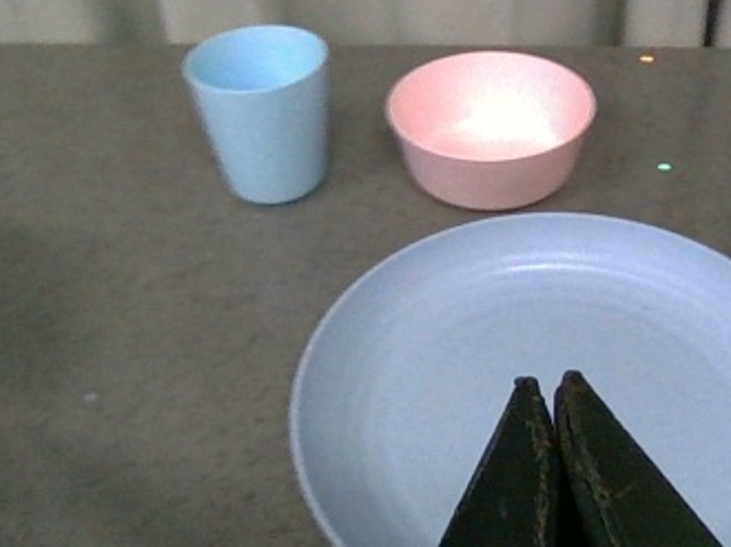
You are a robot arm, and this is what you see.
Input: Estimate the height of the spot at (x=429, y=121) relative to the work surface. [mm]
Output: 18
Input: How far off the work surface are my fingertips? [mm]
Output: 226
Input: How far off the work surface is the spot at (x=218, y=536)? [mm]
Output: 0
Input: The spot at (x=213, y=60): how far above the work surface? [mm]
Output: 72
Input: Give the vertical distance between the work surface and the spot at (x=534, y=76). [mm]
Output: 36
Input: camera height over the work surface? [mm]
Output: 304
